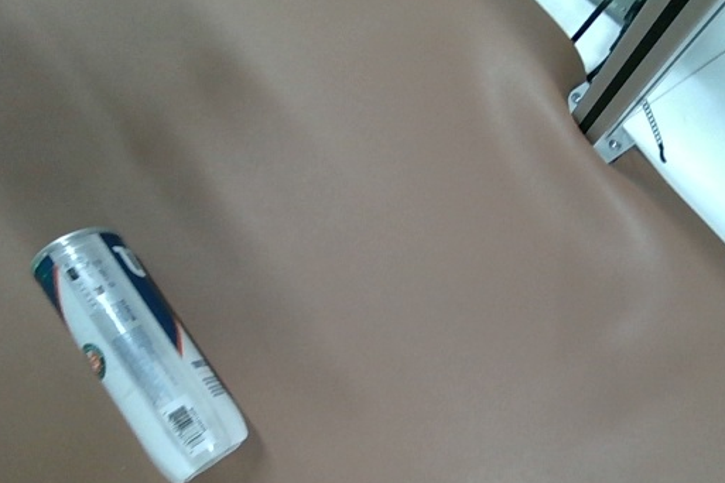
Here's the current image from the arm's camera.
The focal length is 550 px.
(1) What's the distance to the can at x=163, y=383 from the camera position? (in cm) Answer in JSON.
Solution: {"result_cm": 41.4}
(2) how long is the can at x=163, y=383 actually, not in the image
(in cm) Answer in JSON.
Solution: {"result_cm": 21.5}
